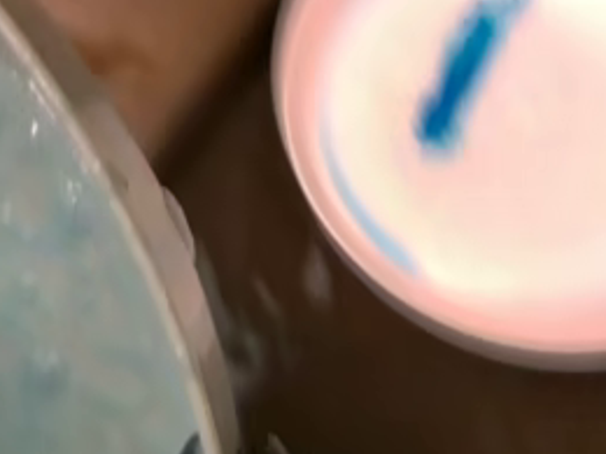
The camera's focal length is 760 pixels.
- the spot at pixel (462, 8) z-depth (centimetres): 30
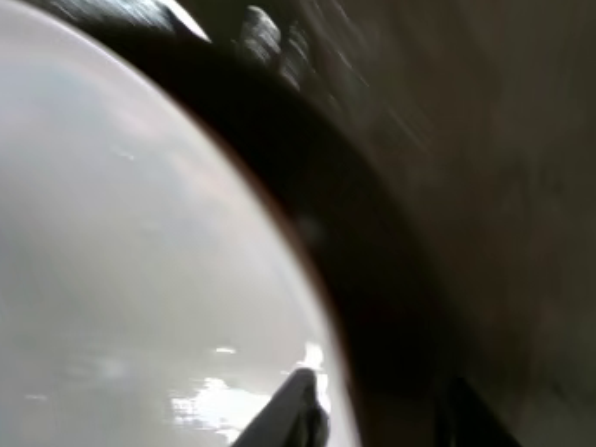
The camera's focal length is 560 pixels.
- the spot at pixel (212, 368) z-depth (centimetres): 12
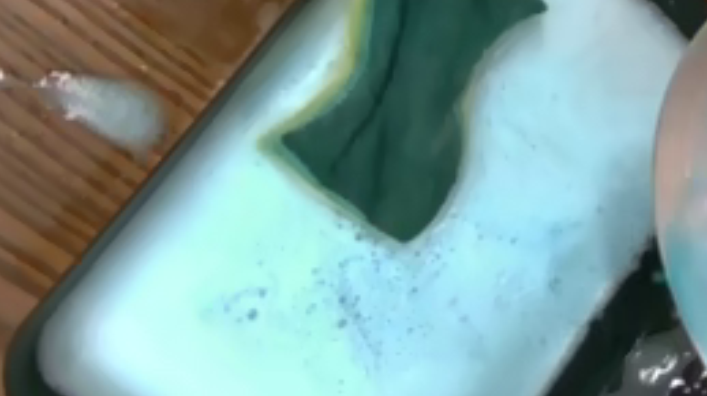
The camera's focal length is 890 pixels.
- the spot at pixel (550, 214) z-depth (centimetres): 36
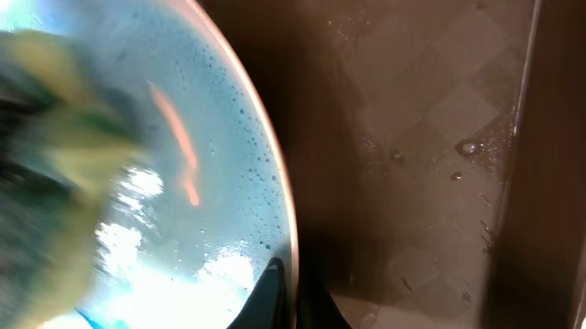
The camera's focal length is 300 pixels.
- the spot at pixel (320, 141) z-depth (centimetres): 9
